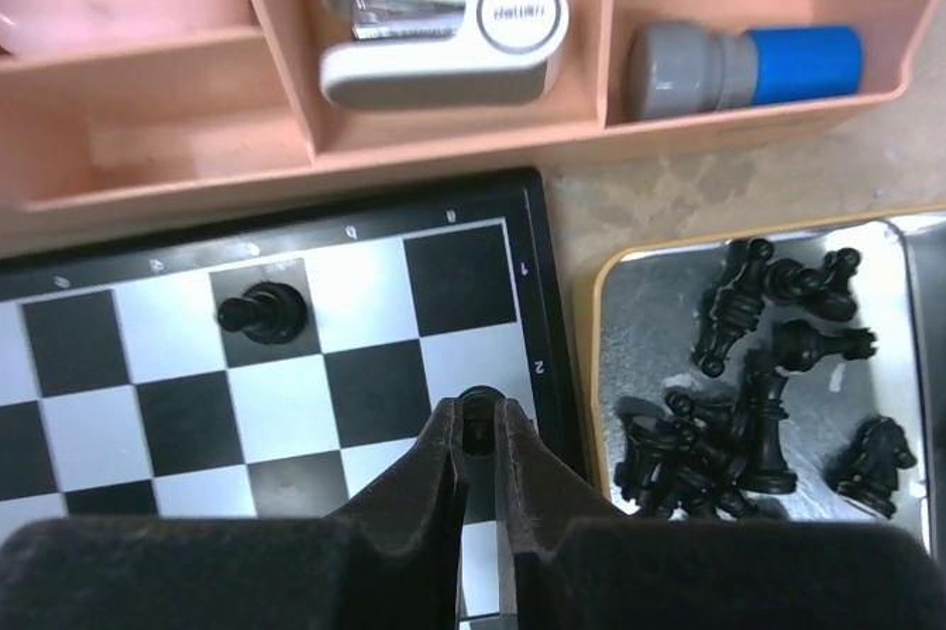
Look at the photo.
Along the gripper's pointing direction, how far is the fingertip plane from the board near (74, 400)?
2.8cm

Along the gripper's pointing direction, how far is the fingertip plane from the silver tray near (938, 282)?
5.5cm

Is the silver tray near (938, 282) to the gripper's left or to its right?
right

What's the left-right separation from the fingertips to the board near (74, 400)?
left 13.3cm

